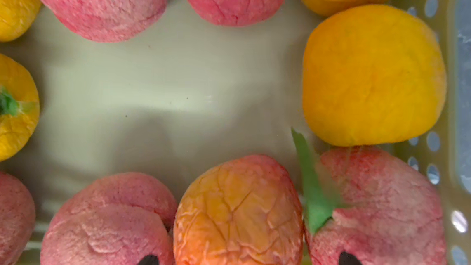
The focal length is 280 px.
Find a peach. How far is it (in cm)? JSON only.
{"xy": [239, 232], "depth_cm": 11.7}
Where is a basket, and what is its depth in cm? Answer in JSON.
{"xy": [181, 99], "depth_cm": 16.8}
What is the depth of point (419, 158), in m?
0.147
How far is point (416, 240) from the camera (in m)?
0.114
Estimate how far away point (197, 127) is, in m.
0.169
